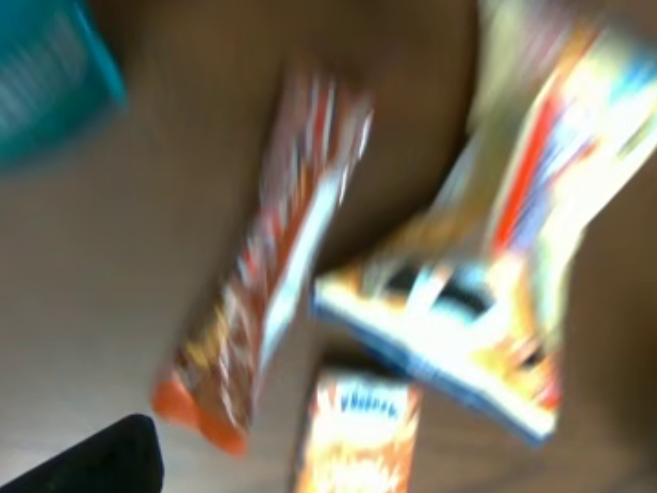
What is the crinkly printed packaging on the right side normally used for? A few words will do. Probably holding snack food
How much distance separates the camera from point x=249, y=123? 288 mm
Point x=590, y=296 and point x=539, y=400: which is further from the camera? point x=590, y=296
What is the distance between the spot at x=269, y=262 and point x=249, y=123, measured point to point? 67 mm
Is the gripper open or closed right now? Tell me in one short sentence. I can't tell, because only one dark part, possibly a gripper finger, shows at the lower left edge.
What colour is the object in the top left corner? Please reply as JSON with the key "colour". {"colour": "teal"}
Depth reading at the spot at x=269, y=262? 276 mm
